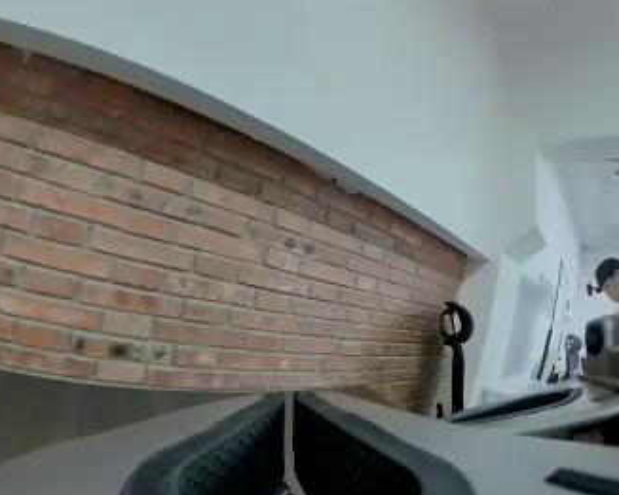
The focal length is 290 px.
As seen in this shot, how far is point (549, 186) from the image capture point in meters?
1.466

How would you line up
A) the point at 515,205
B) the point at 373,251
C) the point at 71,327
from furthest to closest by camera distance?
the point at 515,205
the point at 373,251
the point at 71,327

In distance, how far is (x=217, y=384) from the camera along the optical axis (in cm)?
68.3

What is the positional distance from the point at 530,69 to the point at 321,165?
1.873 metres

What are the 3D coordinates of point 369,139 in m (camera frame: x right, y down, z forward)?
(0.174, -0.311, 0.792)

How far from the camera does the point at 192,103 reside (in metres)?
0.552

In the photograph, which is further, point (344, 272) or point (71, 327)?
point (344, 272)

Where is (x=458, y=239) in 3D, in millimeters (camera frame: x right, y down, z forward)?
(648, -34, 1180)

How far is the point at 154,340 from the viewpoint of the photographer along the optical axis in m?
0.589

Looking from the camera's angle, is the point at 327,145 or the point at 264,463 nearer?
the point at 264,463

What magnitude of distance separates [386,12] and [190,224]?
3.242ft

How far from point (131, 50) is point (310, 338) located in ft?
2.830

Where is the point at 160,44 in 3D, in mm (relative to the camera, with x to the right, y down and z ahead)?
(-283, -400, 445)

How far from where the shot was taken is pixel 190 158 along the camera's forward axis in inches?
24.74

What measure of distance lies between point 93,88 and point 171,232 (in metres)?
0.376

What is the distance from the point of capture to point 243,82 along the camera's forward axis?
55.8 cm

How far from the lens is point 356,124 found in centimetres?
75.9

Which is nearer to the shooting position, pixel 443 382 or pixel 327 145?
pixel 327 145

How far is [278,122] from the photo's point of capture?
0.614 meters

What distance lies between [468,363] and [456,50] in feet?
5.110

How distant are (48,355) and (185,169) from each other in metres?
0.520

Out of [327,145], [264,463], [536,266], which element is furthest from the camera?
[536,266]

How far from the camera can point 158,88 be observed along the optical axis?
0.504m
